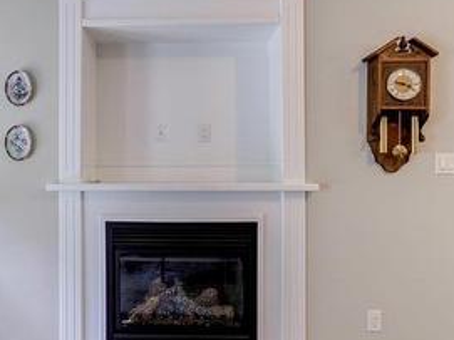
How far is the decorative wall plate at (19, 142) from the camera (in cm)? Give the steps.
Endpoints: (19, 124), (19, 161)
Actual size ≈ 21.8 cm
Size in pixels = 161 - 124 = 37 px
Focal length ≈ 430 px
Distance from the camera = focal length × actual size / size in pixels = 430 × 21.8 / 37 = 253.4 cm
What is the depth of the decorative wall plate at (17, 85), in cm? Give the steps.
Endpoints: (19, 69), (19, 106)
Actual size ≈ 22.0 cm
Size in pixels = 106 - 69 = 37 px
Distance from the camera = focal length × actual size / size in pixels = 430 × 22.0 / 37 = 255.7 cm
